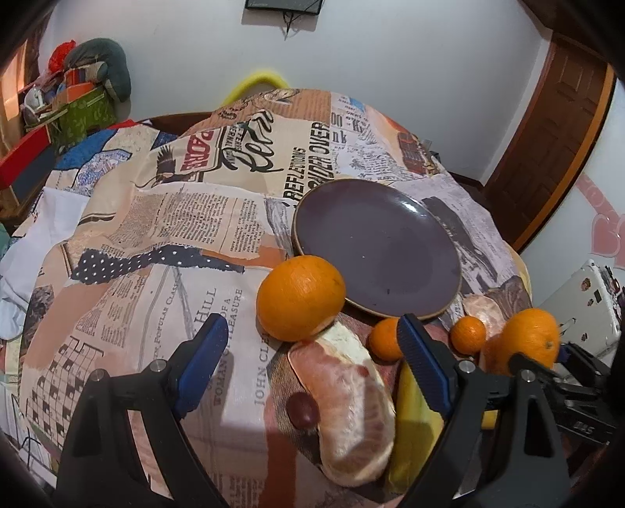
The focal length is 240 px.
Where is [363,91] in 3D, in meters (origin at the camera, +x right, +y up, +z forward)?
(0.320, 1.029, 1.264)

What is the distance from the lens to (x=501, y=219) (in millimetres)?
1698

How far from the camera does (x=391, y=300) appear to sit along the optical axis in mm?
208

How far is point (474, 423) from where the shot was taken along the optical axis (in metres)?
0.041

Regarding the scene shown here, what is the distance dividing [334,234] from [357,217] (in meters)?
0.046

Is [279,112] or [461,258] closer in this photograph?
[461,258]

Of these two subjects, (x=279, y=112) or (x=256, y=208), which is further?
(x=279, y=112)

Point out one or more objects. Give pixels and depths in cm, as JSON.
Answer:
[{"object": "small tangerine", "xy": [385, 344], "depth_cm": 15.9}, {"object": "dark grape", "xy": [303, 405], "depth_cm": 12.5}, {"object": "peeled pomelo segment", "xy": [344, 395], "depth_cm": 13.2}]

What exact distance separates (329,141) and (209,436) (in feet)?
1.681

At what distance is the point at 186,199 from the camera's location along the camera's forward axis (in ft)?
0.750

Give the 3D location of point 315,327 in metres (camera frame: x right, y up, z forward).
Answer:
(0.001, -0.048, 0.148)

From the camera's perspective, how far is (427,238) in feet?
0.909

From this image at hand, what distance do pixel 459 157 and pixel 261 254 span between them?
2227 mm

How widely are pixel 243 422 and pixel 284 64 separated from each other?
60.30 inches

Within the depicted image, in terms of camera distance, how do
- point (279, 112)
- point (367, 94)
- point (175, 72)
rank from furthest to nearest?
1. point (367, 94)
2. point (175, 72)
3. point (279, 112)

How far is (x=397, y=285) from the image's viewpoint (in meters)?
0.224

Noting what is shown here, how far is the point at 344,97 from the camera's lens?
608 millimetres

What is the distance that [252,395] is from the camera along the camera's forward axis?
0.130 m
